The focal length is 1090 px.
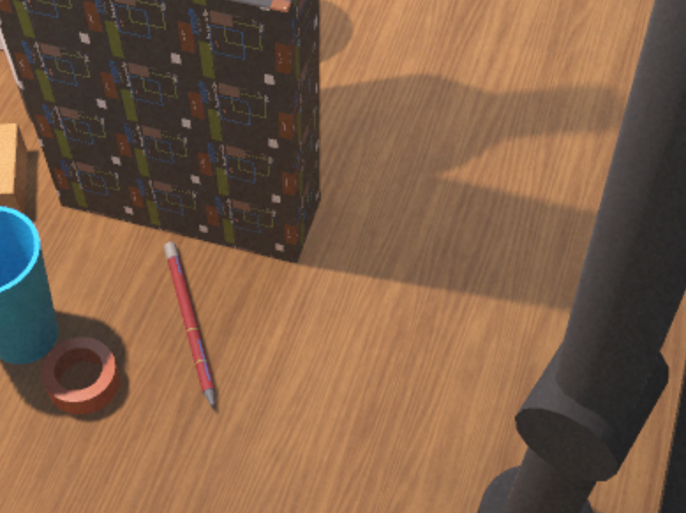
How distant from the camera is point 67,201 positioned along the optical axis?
0.808 m

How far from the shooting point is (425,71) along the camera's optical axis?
2.941ft

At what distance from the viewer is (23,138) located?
0.851m

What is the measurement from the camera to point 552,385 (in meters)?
0.503

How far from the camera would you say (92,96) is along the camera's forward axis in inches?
27.36

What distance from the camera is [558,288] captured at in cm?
78.2

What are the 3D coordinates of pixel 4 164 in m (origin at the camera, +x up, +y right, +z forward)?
(0.066, -0.245, 0.794)

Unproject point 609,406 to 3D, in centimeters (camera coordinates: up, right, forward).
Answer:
(-6.7, 11.8, 48.5)

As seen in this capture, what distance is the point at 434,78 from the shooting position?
35.13 inches

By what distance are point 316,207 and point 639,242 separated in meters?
0.442

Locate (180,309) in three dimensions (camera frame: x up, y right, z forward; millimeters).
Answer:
(-37, -113, 761)

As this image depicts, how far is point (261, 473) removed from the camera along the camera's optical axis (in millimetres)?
700

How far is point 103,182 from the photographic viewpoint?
0.773 m
